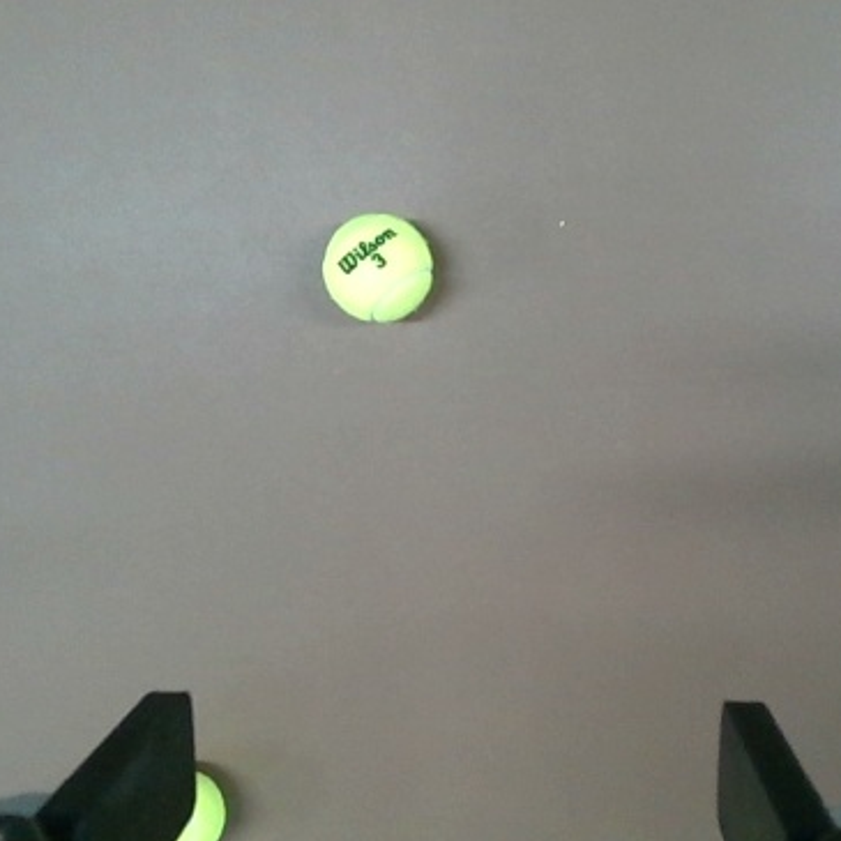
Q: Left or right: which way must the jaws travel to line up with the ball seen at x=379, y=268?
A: left
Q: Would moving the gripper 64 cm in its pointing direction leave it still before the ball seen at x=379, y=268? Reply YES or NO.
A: NO.
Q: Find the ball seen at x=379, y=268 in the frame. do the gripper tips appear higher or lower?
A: Lower.
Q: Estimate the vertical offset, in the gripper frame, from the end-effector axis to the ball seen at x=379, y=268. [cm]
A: 11.7 up
